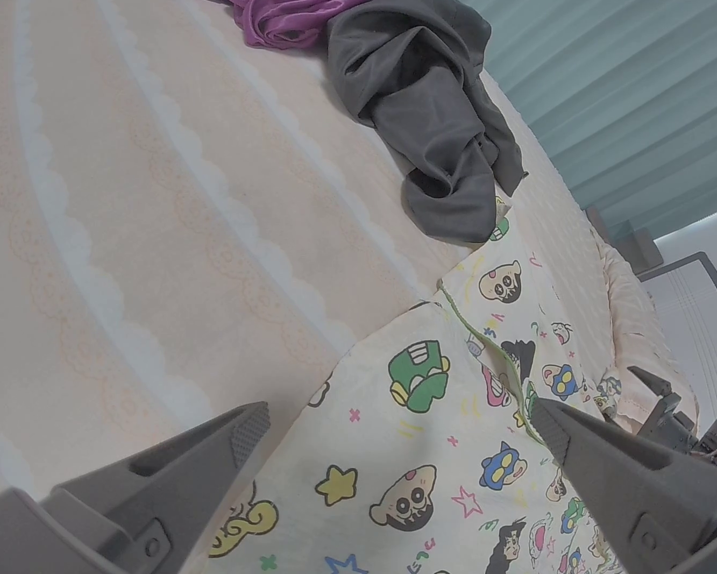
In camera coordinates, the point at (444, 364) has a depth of 6.9 in.
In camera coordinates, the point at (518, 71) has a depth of 36.9 in.
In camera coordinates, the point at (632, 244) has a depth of 40.2 in.
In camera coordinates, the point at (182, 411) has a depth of 4.0 in.
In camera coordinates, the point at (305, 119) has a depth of 7.6 in.
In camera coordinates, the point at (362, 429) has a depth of 5.4 in.
